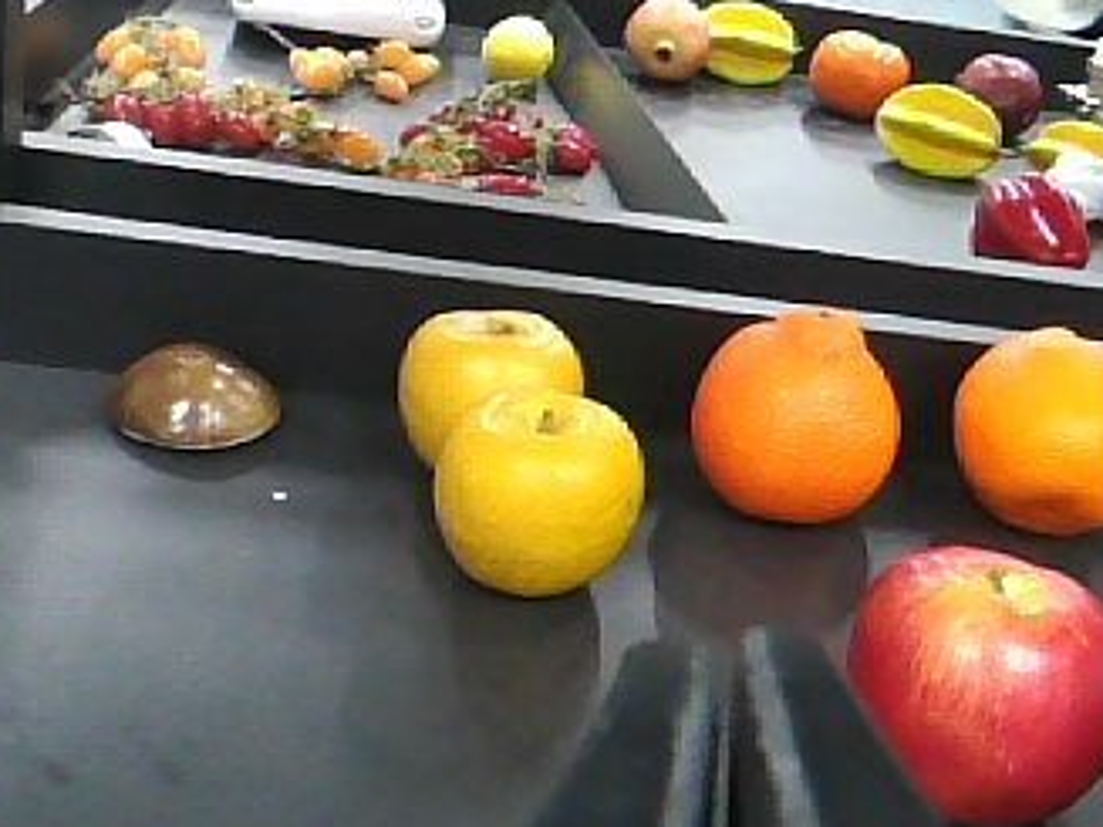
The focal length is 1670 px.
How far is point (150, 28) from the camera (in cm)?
122.4
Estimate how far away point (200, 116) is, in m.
1.101
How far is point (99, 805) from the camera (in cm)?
50.7
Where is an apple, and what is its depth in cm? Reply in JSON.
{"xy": [993, 680], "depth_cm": 54.1}
